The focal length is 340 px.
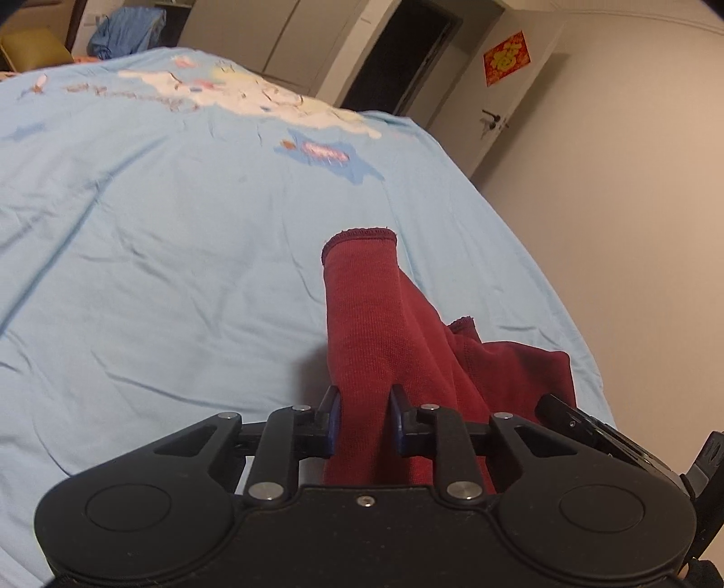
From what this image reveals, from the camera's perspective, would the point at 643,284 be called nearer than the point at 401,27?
Yes

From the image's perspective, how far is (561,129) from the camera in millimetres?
1784

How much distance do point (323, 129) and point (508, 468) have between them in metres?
1.047

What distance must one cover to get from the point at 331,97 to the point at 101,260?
271.7 cm

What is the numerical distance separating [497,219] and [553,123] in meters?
1.755

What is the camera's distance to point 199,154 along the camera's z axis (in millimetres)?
470

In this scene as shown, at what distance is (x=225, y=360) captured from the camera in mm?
253

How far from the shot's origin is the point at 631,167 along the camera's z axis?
1281 millimetres

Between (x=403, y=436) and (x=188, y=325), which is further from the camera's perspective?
(x=188, y=325)

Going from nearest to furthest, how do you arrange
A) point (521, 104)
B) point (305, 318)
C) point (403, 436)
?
point (403, 436) < point (305, 318) < point (521, 104)

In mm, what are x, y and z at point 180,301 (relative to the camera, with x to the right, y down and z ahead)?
(-168, -9, 269)

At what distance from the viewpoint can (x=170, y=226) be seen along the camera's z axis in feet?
1.058

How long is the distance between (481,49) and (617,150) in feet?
5.053

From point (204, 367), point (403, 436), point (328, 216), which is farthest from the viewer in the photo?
point (328, 216)

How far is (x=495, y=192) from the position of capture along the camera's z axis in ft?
7.585

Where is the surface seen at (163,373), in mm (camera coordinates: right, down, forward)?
(-151, 46, 214)

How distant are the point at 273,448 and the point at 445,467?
0.042m

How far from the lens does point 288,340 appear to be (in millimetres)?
301

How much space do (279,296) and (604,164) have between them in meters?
2.006

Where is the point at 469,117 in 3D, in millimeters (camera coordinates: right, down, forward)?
(752, -1449, 2153)

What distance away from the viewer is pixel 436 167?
100.5 centimetres

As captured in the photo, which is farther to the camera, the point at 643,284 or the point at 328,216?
the point at 643,284

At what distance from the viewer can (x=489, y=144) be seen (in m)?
1.950
